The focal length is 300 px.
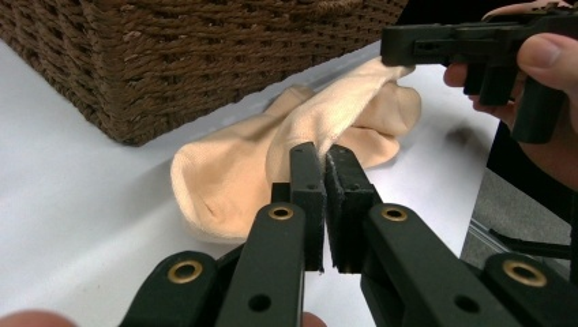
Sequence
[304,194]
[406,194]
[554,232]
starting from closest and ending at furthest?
[304,194]
[406,194]
[554,232]

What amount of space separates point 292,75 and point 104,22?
0.552 feet

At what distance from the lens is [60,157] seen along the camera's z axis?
0.15m

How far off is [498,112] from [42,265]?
0.30 m

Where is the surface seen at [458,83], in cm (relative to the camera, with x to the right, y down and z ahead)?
(12.9, -6.0, 22.1)

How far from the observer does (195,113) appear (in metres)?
0.19

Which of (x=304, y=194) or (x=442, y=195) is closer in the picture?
(x=304, y=194)

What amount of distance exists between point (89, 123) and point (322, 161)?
139 millimetres

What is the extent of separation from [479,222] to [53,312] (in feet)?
4.53

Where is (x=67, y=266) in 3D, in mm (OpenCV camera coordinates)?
(-86, 41, 115)

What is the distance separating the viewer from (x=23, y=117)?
0.510 ft

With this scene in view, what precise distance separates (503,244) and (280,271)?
4.569ft

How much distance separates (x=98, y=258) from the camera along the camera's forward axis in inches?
4.73

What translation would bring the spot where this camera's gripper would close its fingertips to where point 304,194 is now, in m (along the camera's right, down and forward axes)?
(-0.006, 0.002, -0.032)

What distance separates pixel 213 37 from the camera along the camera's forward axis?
160 mm

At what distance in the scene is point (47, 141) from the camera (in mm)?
150

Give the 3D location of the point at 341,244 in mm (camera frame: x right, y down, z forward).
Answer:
(15, 22, 80)

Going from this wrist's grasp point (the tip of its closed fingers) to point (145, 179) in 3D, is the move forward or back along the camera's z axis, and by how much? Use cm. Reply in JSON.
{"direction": "forward", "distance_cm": 3.9}

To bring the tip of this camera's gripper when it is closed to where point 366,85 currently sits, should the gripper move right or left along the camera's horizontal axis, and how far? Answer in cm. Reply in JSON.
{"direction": "right", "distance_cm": 3.3}

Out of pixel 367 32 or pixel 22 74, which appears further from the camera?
pixel 367 32

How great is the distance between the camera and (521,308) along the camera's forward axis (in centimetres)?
4.9

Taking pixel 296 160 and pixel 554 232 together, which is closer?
pixel 296 160

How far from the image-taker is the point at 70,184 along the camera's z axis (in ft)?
0.45

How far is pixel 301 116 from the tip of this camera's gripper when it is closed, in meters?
0.03

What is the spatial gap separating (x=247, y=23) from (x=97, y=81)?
0.09 m

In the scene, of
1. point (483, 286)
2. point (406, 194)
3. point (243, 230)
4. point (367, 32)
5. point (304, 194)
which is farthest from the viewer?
point (367, 32)

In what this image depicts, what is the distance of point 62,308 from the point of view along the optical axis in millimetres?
106
